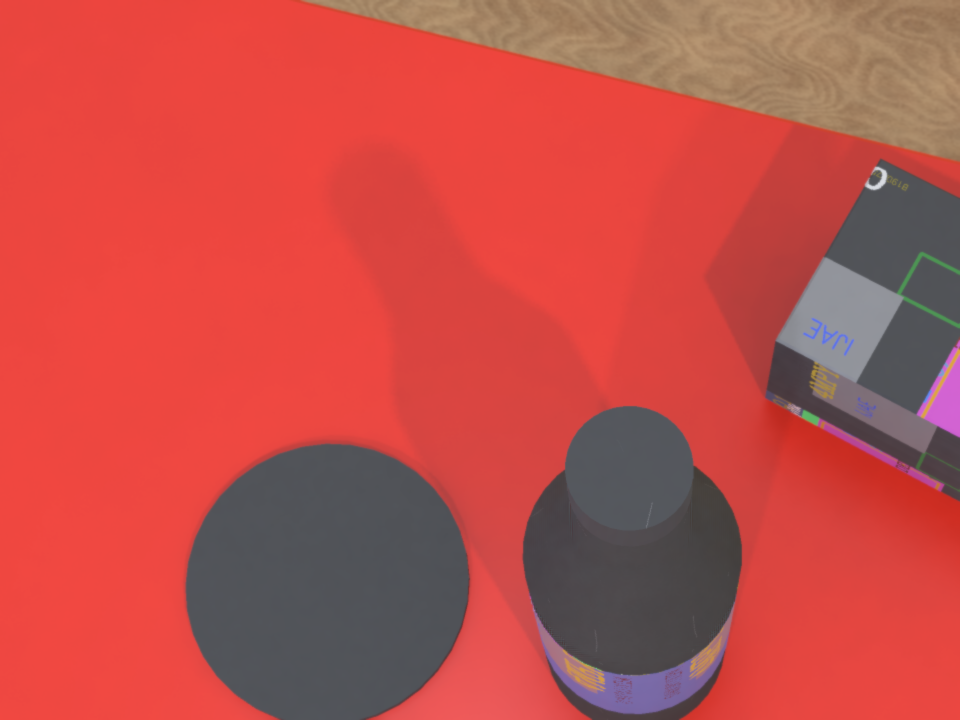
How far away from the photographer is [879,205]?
69.9cm

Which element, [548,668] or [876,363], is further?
[548,668]

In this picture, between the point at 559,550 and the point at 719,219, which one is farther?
the point at 719,219

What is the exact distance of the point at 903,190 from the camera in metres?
0.70

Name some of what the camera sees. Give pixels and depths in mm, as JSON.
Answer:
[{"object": "bottle", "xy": [632, 570], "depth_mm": 547}]

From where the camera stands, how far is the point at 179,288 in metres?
0.78

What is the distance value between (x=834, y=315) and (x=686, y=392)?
81 millimetres

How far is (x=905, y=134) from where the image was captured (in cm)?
147.4

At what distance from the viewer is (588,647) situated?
59.0 centimetres

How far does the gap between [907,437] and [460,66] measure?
217 mm

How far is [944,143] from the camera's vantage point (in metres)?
1.47

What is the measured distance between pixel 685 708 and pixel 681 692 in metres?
0.04

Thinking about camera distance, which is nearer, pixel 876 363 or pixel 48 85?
pixel 876 363

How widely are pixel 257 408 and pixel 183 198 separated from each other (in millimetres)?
85

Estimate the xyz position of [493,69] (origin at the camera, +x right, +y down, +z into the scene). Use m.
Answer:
(0.005, -0.105, 0.797)

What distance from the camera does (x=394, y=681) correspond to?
0.73m

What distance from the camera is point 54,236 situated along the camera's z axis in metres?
0.79

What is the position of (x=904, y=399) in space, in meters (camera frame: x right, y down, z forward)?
(0.132, 0.012, 0.680)
